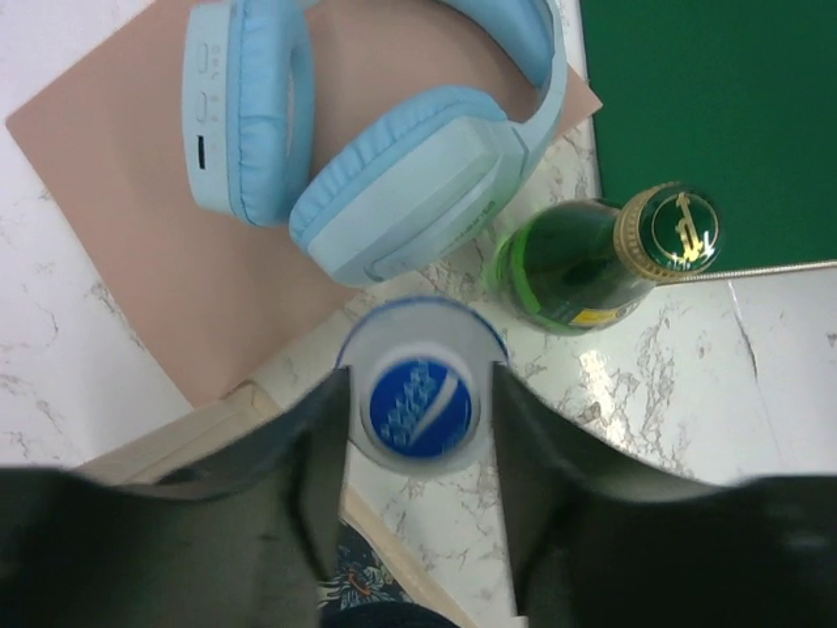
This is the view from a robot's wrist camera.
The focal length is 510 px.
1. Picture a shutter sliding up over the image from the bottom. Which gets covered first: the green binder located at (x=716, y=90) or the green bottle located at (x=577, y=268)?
The green bottle.
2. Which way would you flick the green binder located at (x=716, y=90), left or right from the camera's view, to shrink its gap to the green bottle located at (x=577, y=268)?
Left.
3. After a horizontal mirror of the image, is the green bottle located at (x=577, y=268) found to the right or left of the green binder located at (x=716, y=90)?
Right.
